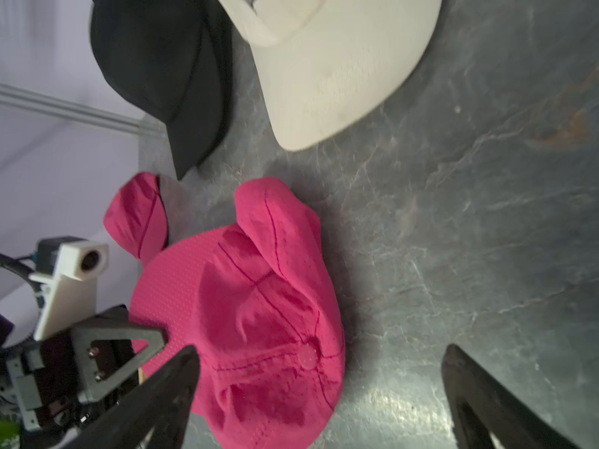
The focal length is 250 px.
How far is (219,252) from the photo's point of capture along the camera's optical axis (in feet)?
0.665

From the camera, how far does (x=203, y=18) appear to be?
0.293m

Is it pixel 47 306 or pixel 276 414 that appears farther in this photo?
pixel 47 306

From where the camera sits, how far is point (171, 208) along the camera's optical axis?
478mm

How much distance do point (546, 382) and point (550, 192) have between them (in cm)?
7.7

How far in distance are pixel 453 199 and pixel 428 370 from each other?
0.092 m

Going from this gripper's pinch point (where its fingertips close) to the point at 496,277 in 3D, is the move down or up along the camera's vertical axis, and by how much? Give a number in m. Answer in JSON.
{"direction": "up", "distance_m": 0.024}

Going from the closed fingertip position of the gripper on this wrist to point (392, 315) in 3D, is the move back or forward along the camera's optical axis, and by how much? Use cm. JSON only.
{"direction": "forward", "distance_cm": 6.0}

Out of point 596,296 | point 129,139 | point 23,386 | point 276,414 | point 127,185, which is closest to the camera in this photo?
point 596,296

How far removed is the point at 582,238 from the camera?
94 mm

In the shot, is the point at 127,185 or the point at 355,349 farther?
the point at 127,185

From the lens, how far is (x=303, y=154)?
0.720 feet

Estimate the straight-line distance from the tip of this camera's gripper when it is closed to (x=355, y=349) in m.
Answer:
0.093

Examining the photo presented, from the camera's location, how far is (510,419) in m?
0.060

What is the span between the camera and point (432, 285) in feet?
0.453

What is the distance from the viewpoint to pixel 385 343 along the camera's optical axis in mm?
160

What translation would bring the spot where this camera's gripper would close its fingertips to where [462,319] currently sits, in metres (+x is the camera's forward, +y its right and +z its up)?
(0.031, 0.078, 0.002)

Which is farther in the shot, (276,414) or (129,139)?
(129,139)

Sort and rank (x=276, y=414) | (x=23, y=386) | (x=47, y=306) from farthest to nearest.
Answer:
1. (x=47, y=306)
2. (x=23, y=386)
3. (x=276, y=414)

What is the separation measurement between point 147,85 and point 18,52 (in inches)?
16.11

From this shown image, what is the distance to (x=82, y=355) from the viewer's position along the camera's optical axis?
23.7cm

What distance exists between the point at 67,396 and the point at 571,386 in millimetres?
345

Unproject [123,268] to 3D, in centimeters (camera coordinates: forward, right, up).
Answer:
(68.3, -44.7, -10.5)

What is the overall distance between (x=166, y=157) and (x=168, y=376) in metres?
0.506

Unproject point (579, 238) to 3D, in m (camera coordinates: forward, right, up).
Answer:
(0.095, 0.115, -0.006)

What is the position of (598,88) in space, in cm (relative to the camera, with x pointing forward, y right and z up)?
(9.0, 12.0, 5.1)

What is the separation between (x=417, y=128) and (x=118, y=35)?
32.4 cm
